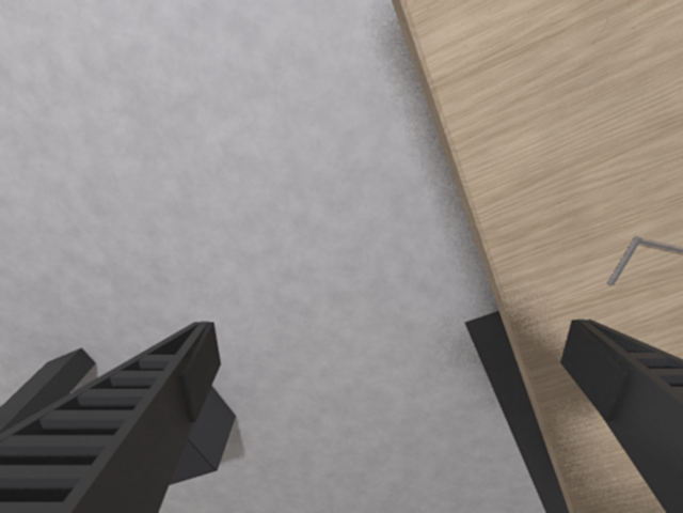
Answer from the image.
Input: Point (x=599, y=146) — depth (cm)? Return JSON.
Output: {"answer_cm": 18}
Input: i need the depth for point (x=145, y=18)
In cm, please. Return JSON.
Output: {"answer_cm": 92}
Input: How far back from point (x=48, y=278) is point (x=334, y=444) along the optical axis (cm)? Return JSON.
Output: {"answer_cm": 29}
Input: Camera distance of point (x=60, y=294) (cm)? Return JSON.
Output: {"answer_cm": 126}
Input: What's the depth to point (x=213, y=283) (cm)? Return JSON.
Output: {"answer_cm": 123}
